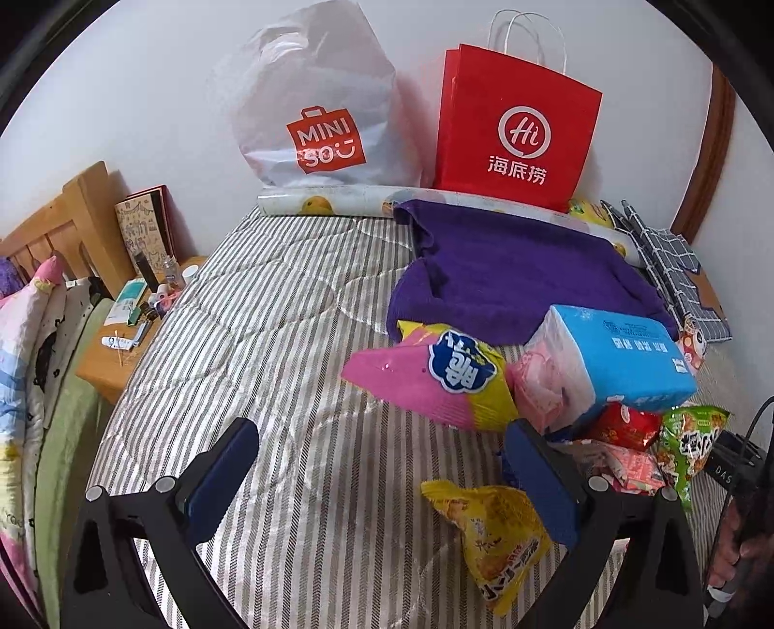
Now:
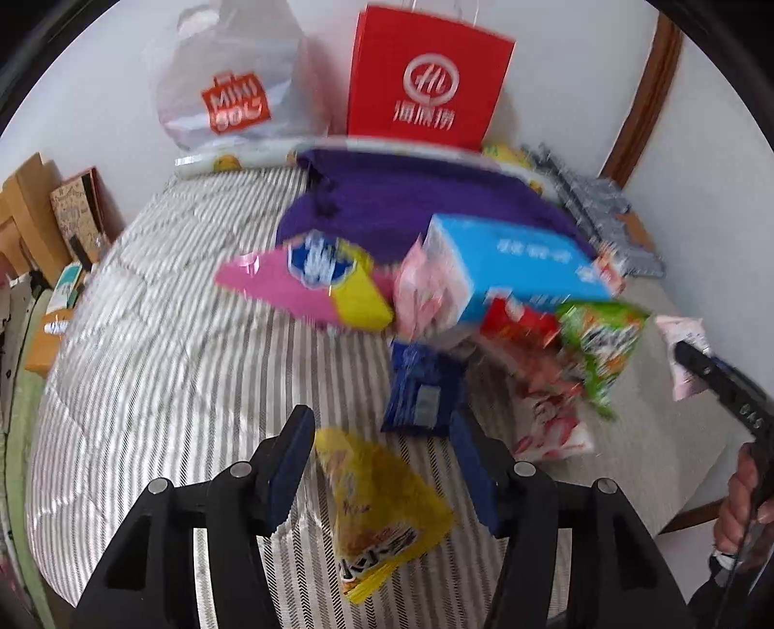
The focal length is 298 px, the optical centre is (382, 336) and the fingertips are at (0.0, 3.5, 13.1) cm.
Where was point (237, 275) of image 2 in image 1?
[370, 375]
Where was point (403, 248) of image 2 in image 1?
[518, 332]
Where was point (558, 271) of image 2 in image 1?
[659, 366]
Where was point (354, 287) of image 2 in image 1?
[493, 393]
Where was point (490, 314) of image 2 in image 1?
[604, 417]
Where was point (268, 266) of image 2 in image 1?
[404, 368]
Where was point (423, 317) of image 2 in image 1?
[545, 420]
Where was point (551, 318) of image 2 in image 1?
[651, 417]
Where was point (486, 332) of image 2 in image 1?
[597, 432]
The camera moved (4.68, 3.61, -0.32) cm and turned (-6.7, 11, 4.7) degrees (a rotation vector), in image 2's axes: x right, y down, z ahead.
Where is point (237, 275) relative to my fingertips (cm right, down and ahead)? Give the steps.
In image 1: (370, 375)
Lens distortion: too large to triangulate
Estimated depth ~ 14.8 cm
Right of the camera ~ -8.0 cm
Down from the camera ~ -3.4 cm
Offset = (right, down, depth) - fingertips = (-8.0, -3.4, 14.8) - (0.0, 3.5, 13.1) = (-8.0, -6.9, 1.7) cm
Would closing now pinch that exact spot? no
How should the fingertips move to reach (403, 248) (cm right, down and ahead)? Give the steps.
In image 1: (518, 332)
Lens distortion: too large to triangulate
Estimated depth ~ 24.3 cm
Right of the camera ~ 1.8 cm
Down from the camera ~ -7.4 cm
Offset = (right, down, depth) - fingertips = (1.8, -7.4, 24.3) - (0.0, 3.5, 13.1) = (1.8, -10.9, 11.2) cm
Would closing now pinch that exact spot? no
